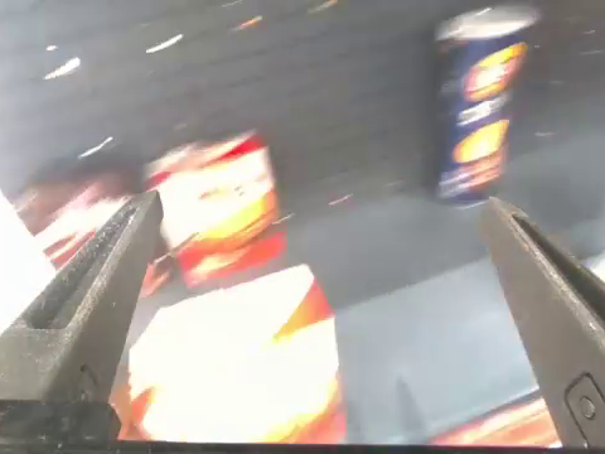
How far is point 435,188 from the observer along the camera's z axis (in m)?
0.539

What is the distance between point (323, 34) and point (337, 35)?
0.050ft

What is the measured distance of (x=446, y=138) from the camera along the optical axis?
495 mm

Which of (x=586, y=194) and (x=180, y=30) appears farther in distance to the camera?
(x=586, y=194)

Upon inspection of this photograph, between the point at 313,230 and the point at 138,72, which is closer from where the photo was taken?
the point at 138,72

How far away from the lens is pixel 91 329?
0.078 m

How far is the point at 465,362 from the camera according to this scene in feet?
1.114

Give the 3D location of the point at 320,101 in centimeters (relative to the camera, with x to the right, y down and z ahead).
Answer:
(1.9, -13.5, 44.6)

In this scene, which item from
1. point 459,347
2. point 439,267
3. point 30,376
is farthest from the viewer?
point 439,267

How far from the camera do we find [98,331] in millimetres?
82

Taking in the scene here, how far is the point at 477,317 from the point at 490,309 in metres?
0.016

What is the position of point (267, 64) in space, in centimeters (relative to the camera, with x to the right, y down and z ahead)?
(-3.4, -15.9, 40.6)

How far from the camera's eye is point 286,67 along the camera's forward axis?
41.3 cm

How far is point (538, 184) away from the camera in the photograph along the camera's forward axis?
0.524 meters

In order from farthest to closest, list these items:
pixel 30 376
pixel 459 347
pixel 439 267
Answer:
pixel 439 267
pixel 459 347
pixel 30 376

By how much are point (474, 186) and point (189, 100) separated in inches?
13.83

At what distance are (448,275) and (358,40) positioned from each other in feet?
0.834

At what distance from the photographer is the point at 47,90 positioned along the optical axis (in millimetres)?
363

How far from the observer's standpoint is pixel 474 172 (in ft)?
1.651

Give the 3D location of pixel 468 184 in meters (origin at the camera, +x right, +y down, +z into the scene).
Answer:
(0.203, -0.052, 0.514)

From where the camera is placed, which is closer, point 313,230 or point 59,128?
point 59,128

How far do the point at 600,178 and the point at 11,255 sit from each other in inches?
27.10

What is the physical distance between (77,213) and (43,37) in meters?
0.155
